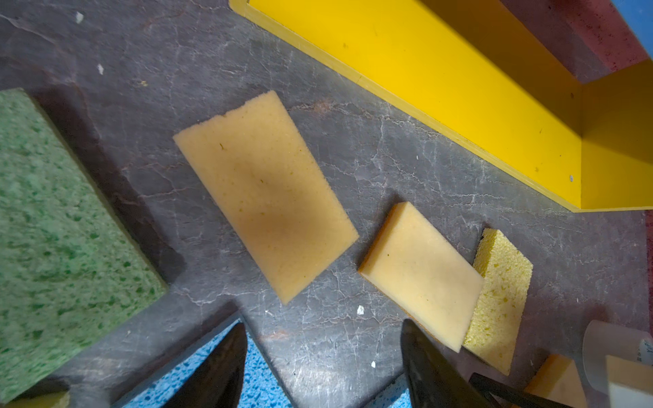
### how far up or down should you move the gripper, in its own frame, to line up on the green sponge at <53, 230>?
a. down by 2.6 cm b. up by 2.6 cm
b

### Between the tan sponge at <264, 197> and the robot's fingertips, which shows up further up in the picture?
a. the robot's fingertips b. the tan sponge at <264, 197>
b

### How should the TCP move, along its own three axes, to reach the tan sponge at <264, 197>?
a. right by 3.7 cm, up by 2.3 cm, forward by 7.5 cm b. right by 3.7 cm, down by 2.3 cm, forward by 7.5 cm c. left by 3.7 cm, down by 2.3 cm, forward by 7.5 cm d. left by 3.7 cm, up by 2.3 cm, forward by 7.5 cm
d

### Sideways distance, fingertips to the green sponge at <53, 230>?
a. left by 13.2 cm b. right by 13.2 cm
a

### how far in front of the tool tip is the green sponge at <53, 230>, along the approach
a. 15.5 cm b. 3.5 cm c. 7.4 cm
b

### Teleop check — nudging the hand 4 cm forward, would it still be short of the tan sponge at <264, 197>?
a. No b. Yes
b

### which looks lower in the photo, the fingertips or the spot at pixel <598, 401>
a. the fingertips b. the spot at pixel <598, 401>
b

